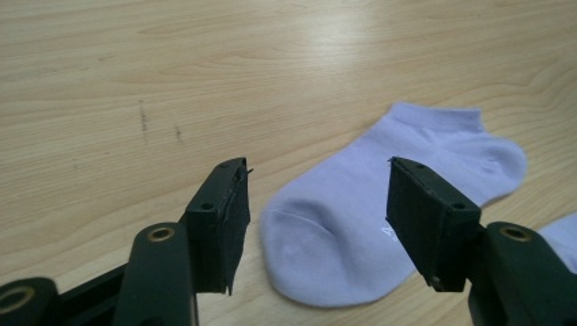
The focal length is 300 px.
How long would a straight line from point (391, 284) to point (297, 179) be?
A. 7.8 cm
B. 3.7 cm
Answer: A
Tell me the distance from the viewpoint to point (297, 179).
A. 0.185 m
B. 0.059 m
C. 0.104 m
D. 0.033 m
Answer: A
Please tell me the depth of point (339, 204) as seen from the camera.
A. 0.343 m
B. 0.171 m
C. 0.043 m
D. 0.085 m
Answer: B
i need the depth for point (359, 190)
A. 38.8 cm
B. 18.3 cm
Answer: B
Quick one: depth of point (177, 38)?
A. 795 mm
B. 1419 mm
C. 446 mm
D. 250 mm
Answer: D
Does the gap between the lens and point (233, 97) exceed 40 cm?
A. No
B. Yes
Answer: A
